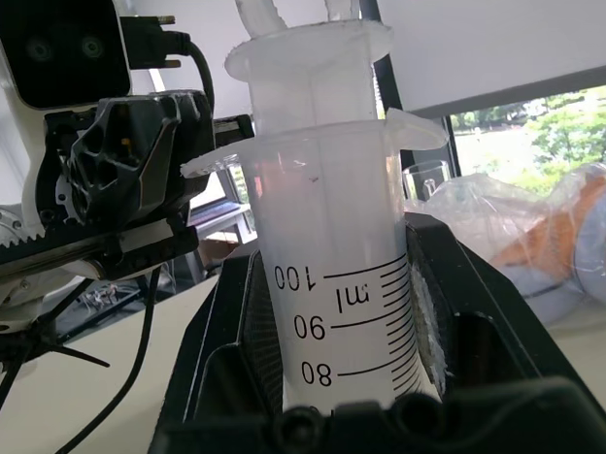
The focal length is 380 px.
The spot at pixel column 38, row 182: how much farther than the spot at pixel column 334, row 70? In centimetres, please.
5
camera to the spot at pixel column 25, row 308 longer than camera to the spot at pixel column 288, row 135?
yes
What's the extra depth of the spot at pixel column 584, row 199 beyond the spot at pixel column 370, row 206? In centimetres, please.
22
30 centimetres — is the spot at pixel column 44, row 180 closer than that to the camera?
yes
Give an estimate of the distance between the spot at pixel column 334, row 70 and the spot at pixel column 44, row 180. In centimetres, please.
11
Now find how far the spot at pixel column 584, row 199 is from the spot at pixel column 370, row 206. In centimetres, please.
30
